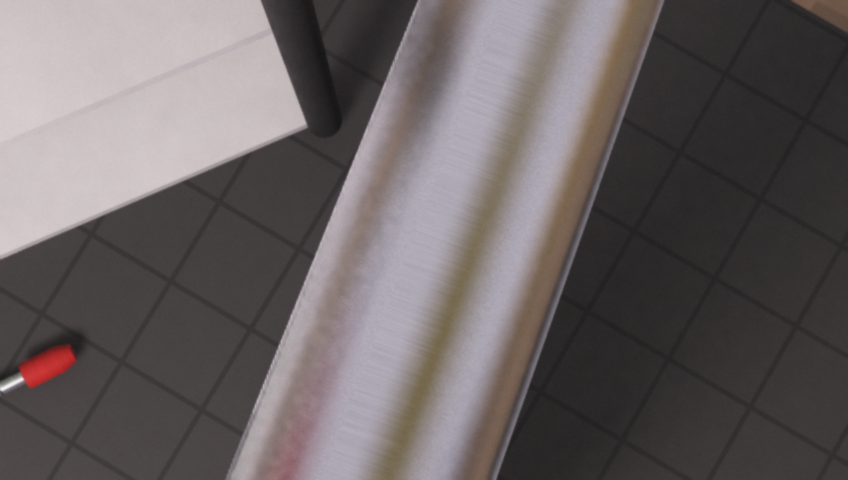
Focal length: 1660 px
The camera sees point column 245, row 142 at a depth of eighty centimetres.
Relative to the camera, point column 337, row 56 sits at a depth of eighty-one centimetres.
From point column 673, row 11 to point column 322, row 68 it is twenty-two centimetres.
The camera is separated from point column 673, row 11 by eighty-two centimetres.
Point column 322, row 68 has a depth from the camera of sixty-seven centimetres.
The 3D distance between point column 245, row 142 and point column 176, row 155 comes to three centimetres.
